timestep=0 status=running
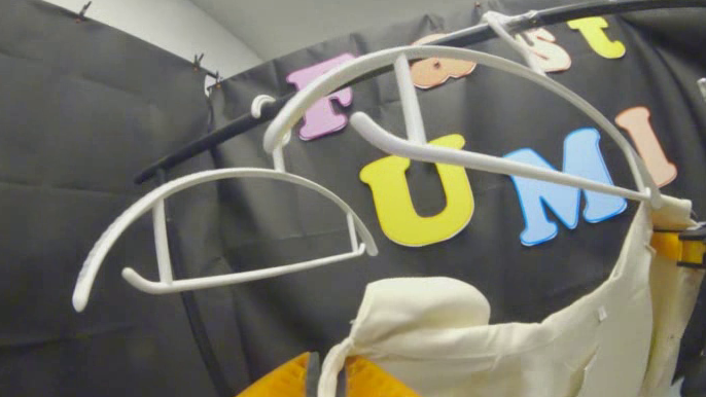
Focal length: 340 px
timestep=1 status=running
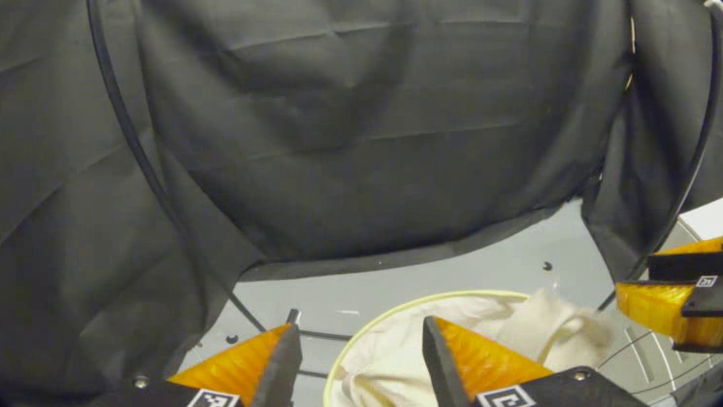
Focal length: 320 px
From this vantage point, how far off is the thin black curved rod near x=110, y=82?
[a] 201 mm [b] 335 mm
b
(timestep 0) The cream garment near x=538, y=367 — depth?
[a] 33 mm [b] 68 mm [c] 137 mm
c
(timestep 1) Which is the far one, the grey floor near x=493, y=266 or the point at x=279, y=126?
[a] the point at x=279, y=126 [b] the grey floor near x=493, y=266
b
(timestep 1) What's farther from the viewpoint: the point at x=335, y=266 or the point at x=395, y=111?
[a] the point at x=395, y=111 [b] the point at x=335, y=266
b
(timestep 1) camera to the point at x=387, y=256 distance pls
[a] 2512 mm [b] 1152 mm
b
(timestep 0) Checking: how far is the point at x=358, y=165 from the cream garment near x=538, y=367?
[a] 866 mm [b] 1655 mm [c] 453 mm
a
